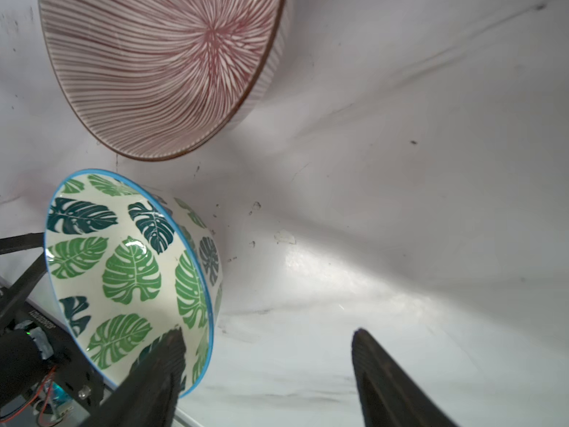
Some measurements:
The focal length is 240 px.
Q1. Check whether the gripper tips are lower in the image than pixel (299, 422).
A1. no

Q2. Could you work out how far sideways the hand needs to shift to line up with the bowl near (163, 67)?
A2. left: 5 cm

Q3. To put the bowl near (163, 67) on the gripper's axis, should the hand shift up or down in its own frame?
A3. up

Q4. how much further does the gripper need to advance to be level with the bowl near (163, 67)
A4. 9 cm

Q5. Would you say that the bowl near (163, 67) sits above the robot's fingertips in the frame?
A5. yes

